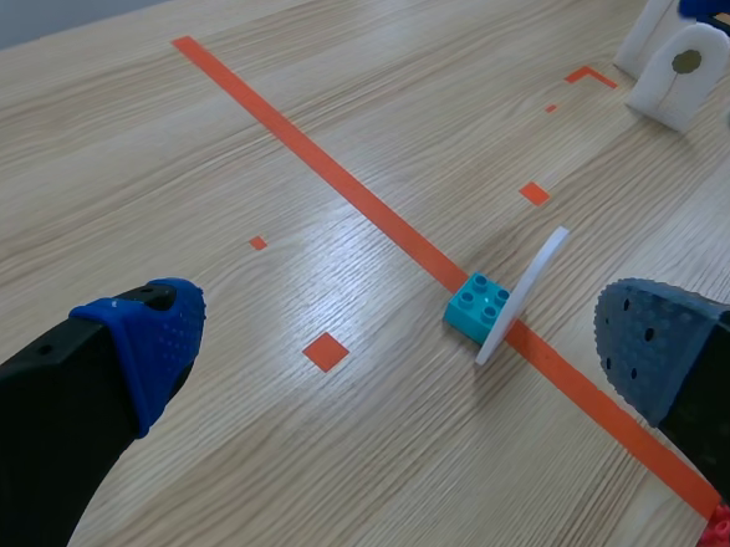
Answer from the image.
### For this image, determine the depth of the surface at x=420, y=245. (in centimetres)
34.1 centimetres

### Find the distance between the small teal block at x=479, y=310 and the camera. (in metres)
0.290 metres

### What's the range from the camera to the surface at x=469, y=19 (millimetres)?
530 millimetres

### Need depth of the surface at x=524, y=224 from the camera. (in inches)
14.4 inches

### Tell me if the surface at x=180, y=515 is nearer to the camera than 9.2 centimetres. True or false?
false

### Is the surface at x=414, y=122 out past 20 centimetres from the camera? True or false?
true

